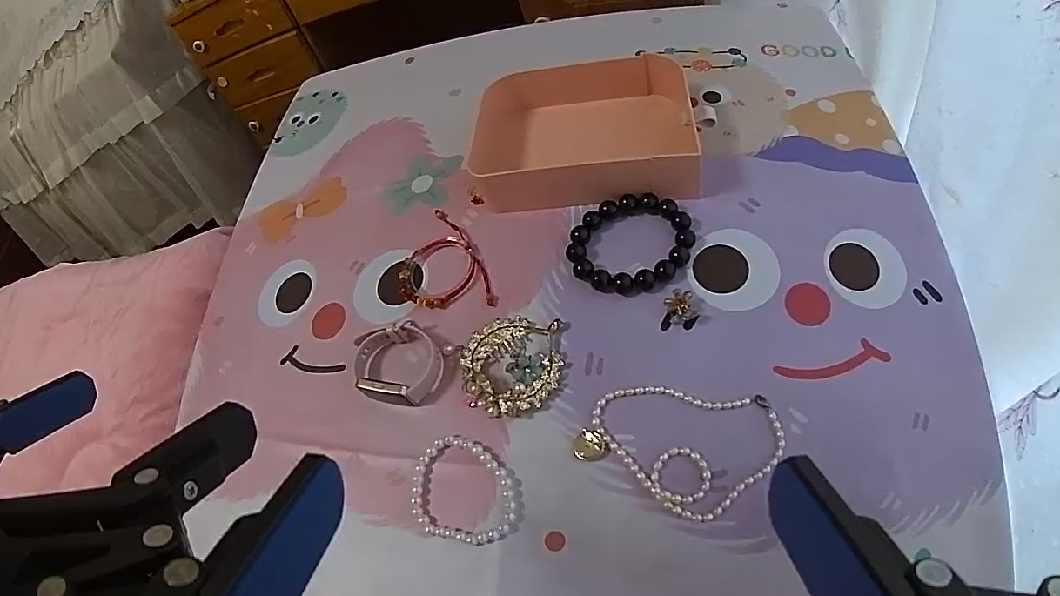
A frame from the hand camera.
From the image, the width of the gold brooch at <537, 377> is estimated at 7 cm.
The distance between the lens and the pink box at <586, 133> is 45 cm.
